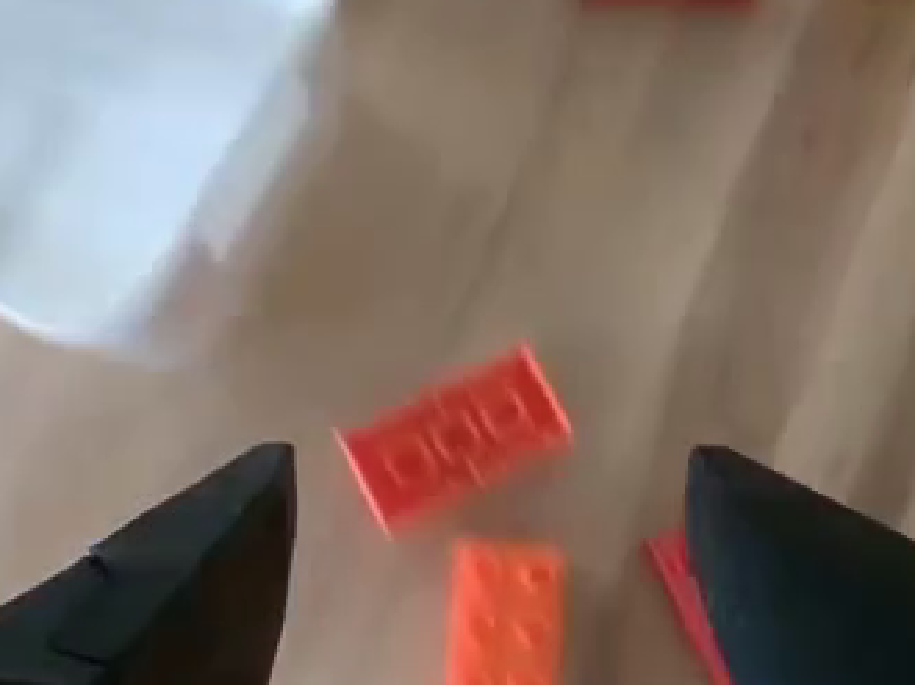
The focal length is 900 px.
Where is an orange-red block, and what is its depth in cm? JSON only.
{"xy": [453, 436], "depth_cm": 27.3}
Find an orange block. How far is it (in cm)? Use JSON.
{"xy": [503, 650], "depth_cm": 25.7}
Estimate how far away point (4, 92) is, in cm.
32.5
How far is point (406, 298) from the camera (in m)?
0.304
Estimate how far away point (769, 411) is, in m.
0.288
